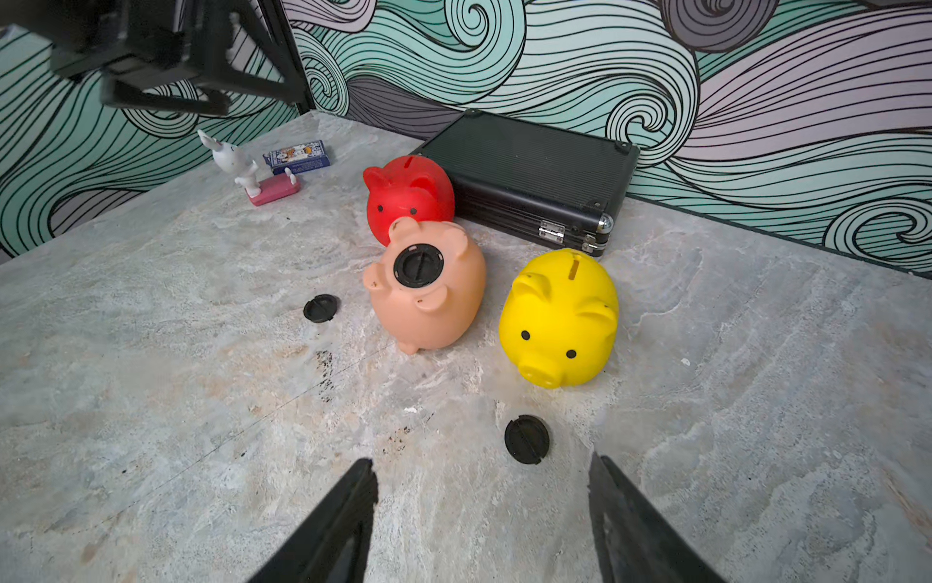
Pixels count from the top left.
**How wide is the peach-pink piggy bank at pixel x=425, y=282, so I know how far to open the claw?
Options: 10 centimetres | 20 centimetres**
10 centimetres

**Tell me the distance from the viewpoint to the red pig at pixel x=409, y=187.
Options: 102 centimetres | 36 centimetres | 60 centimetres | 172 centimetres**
36 centimetres

